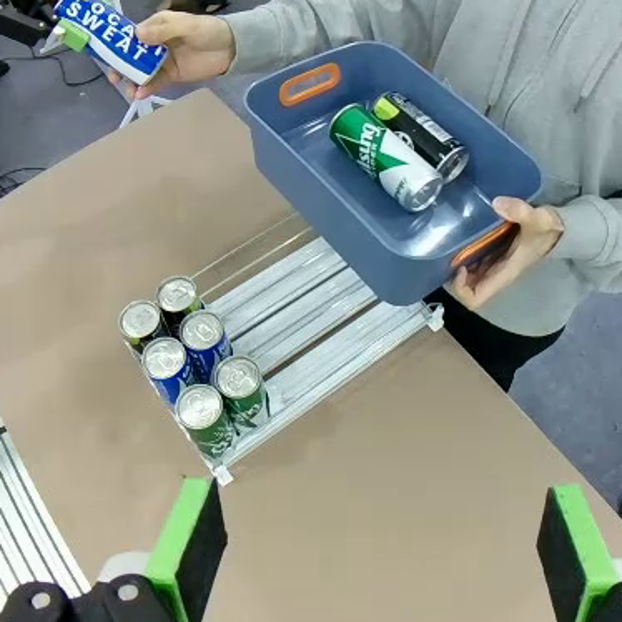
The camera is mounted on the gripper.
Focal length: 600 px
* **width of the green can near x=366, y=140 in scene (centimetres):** 5.0
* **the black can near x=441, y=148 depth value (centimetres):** 60.0
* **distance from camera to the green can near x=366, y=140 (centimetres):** 59.9
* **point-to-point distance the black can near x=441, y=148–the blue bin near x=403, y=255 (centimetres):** 16.4
